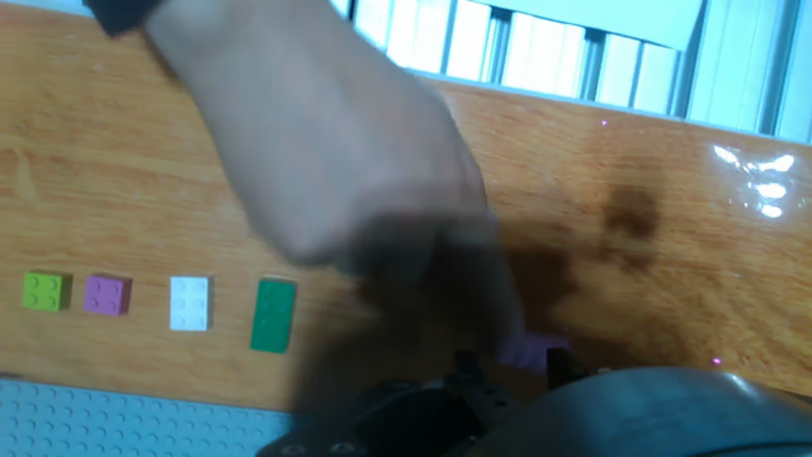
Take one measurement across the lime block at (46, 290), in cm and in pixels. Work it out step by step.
Real size: about 1.7 cm
Opposite edges: (45, 310), (48, 272)
Size in the image = sqrt((48 - 45)^2 + (310 - 272)^2) = 38 px
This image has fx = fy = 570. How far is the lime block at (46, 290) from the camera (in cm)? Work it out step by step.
Depth = focal length * real size / size in the image = 570 * 1.7 / 38 = 25.5 cm
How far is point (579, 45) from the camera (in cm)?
27.0
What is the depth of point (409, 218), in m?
0.207
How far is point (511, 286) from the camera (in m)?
0.268
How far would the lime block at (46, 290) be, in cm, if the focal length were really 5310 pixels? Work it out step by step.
Depth = focal length * real size / size in the image = 5310 * 1.7 / 38 = 237.6 cm
